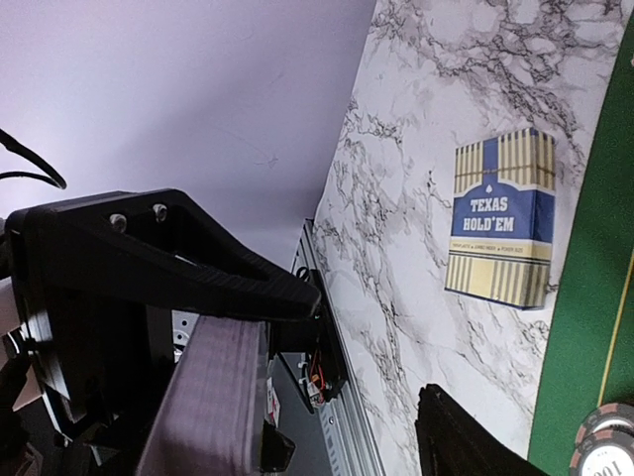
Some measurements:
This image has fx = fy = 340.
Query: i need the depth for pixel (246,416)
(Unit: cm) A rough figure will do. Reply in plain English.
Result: The distance between the lens and pixel (246,416) is 5 cm.
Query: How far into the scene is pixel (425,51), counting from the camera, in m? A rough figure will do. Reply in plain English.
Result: Along the camera's viewing axis, pixel (425,51) is 0.27 m out.
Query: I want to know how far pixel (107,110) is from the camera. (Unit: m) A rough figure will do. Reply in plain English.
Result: The distance from the camera to pixel (107,110) is 0.44 m.
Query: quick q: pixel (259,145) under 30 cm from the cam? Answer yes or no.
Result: no
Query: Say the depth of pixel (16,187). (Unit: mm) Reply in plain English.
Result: The z-distance from the camera to pixel (16,187) is 488 mm.
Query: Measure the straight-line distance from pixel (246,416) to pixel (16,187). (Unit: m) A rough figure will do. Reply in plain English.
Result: Straight-line distance, pixel (246,416) to pixel (16,187): 0.72 m.
